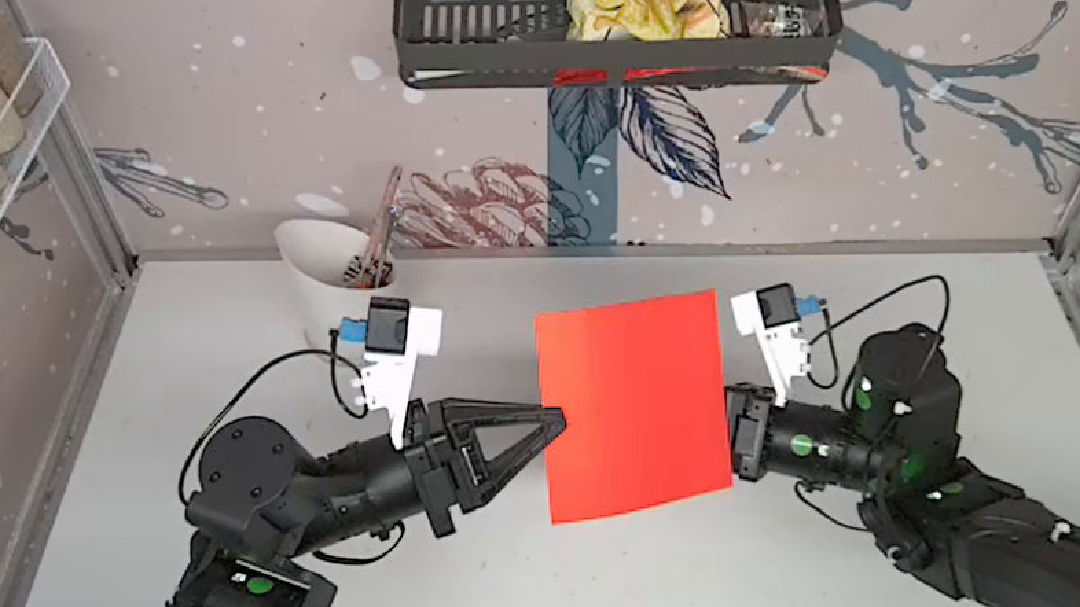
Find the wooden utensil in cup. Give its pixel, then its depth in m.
(364, 271), 1.109 m
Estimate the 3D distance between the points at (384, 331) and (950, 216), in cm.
89.0
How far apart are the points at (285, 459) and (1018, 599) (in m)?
0.443
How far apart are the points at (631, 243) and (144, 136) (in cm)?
59.5
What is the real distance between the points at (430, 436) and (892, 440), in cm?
31.6
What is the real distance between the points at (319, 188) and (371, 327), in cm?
64.2
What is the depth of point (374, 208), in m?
1.094
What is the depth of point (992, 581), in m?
0.617
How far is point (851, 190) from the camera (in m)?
1.236
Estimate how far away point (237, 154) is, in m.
1.183
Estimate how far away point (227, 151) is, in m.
1.185
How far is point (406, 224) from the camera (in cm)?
125.7
